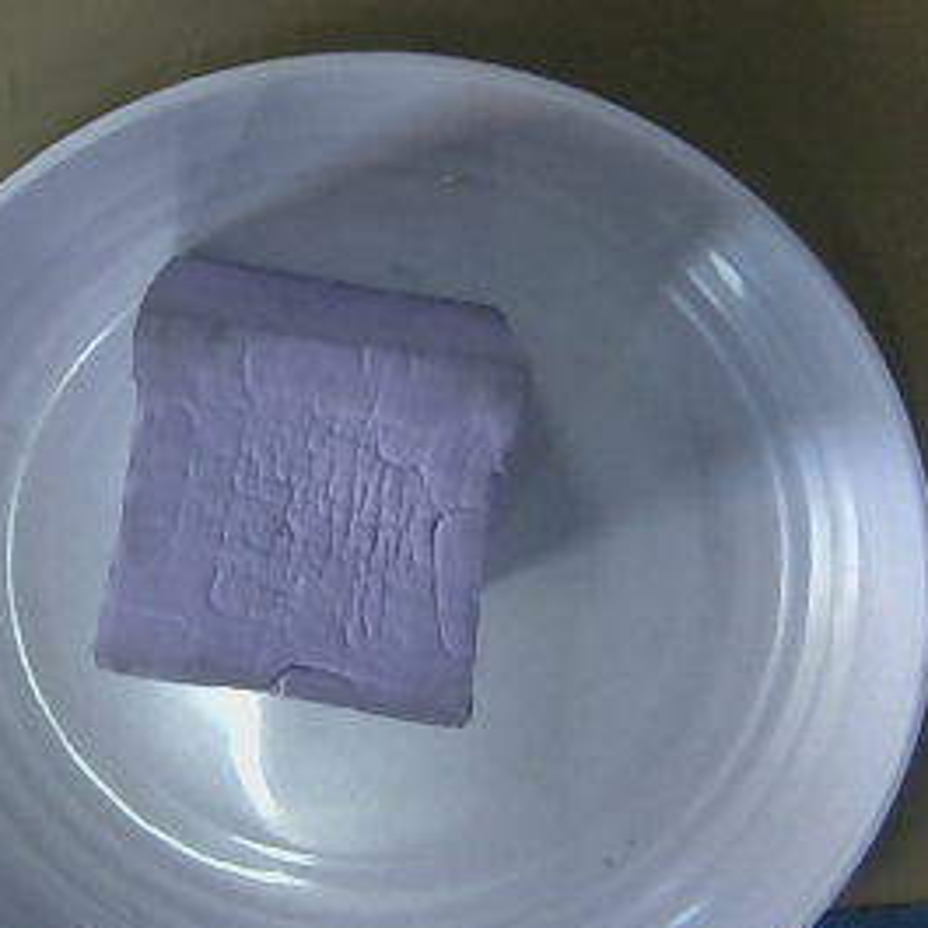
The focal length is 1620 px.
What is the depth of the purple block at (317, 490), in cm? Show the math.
Physical size: about 5.6 cm
Endpoints: (130, 460), (493, 520)
Size in pixels = sqrt((493 - 130)^2 + (520 - 460)^2) = 368 px
Depth = focal length * physical size / size in pixels = 1620 * 5.6 / 368 = 24.7 cm
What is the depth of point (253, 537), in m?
0.249
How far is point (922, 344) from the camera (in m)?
0.295
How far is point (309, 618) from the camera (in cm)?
25.0
